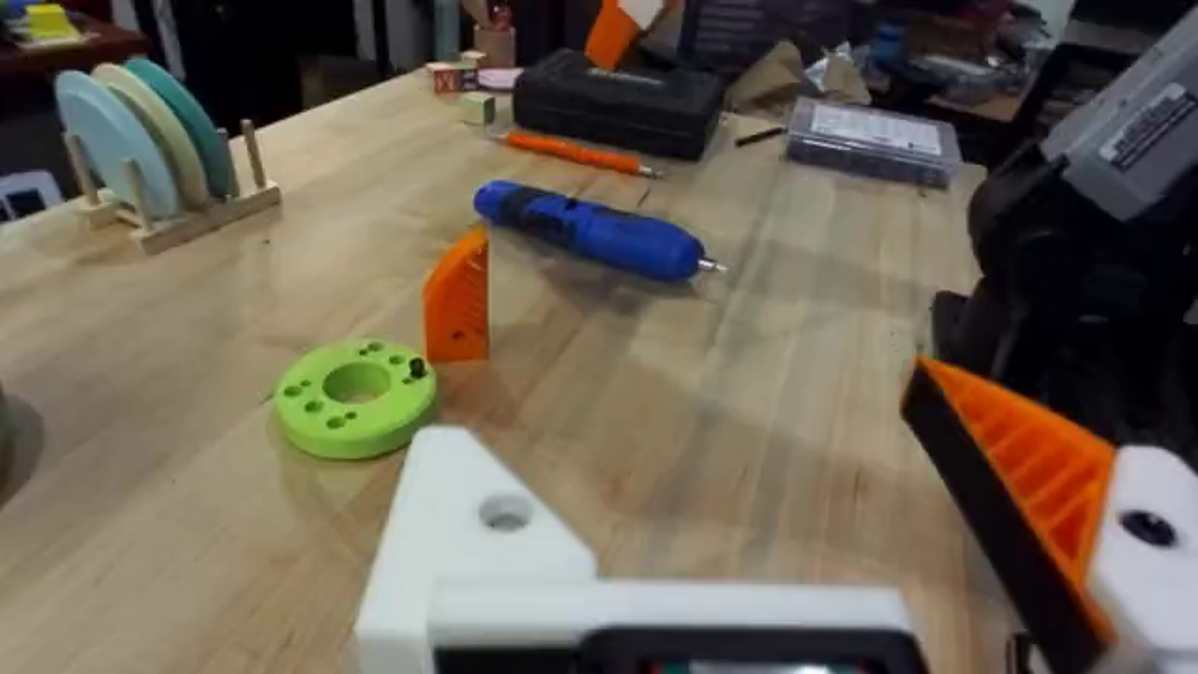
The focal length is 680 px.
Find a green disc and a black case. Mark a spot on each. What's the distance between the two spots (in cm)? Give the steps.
Green disc: pixel (356, 392), depth ≈ 41.1 cm
Black case: pixel (642, 111), depth ≈ 76.7 cm
Difference across the image ≈ 35.2 cm
Depth difference = 76.7 − 41.1 = 35.6 cm
Straight-line distance = √(difference across the image² + depth difference²) = √(35.2² + 35.6²) = 50.1 cm
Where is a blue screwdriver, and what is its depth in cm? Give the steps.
Location: (633, 242)
Opposite edges: (475, 201), (725, 267)
Apparent size = √((725 − 475)² + (267 − 201)²) = 259 px
True size ≈ 22.5 cm
Depth = focal length × true size / apparent size = 680 × 22.5 / 259 = 59.1 cm
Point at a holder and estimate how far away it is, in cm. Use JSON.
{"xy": [160, 233], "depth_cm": 52.5}
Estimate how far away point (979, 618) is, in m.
0.329
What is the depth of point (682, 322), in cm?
51.1
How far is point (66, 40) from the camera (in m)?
1.340
